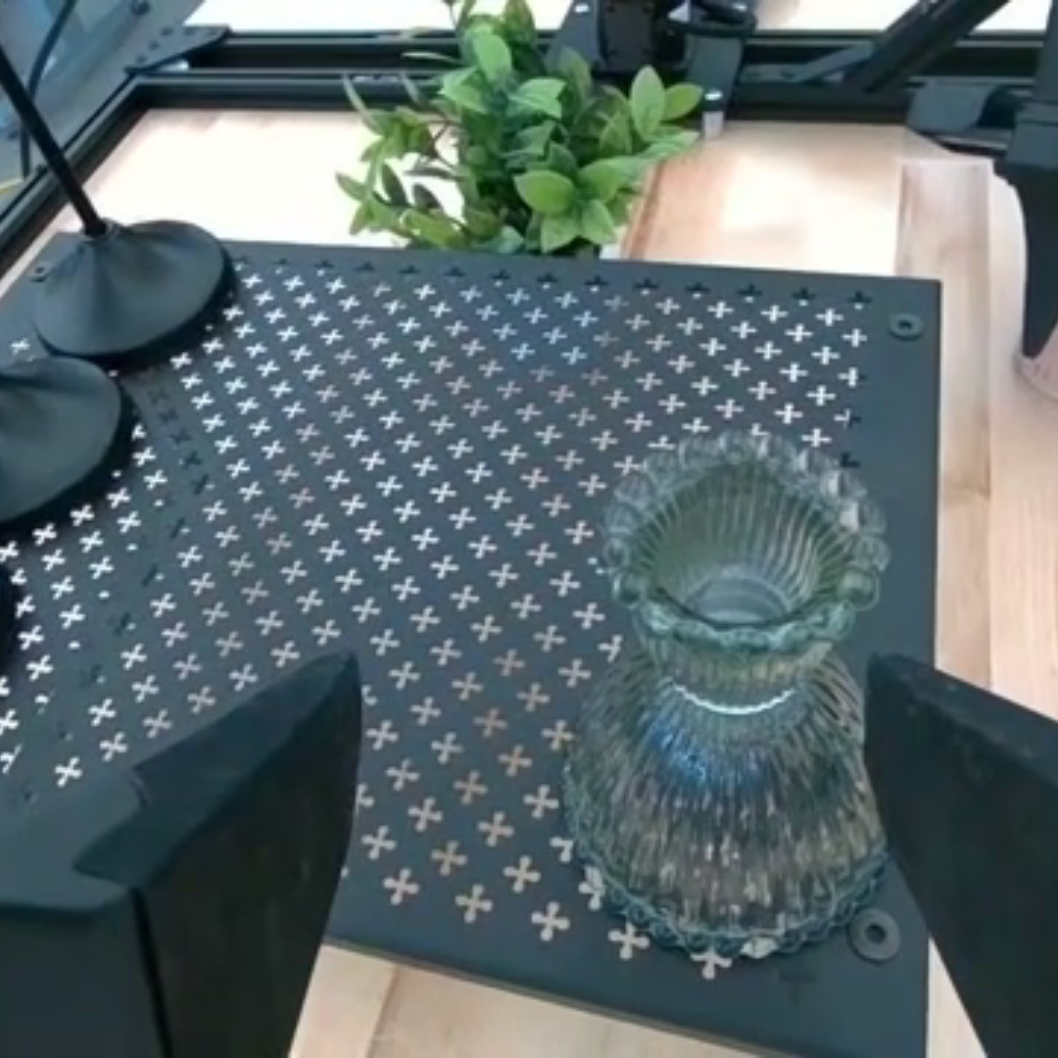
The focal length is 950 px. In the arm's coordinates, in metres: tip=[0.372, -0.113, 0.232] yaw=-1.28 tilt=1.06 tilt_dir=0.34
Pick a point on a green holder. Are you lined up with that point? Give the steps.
Green holder: pixel (727, 692)
Spot straight below the gripper: (629, 967)
Gap right in the picture ~ 0.016 m
Gap up in the picture ~ 0.019 m
Picture right, in the arm's axes = (cos(yaw), sin(yaw)) = (cos(-1.28), sin(-1.28)) = (0.287, -0.958)
Picture up, in the arm's axes = (-sin(yaw), cos(yaw)) = (0.958, 0.287)
Move = gap right * picture right + gap up * picture up = 0.016 * (0.287, -0.958) + 0.019 * (0.958, 0.287) = (0.023, -0.010) m
Target = tip + move = (0.372, -0.113) + (0.023, -0.010) = (0.395, -0.123) m
Distance to move = sqrt(0.023**2 + (-0.010)**2) = 0.025 m
Lined up (within 0.02 m)? 0.025 >= 0.02, so no
